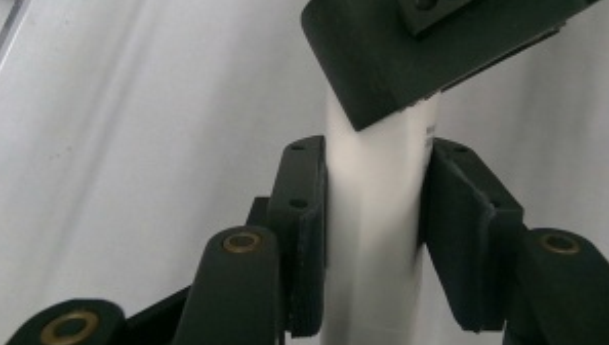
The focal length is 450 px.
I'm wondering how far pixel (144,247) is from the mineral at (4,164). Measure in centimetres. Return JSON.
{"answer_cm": null}

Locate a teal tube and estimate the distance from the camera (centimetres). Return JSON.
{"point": null, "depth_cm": null}

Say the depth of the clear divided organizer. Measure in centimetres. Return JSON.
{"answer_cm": null}

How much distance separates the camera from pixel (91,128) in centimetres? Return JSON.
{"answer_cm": 15.7}

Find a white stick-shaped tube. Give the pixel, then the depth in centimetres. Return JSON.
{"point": [376, 263], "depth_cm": 9.3}

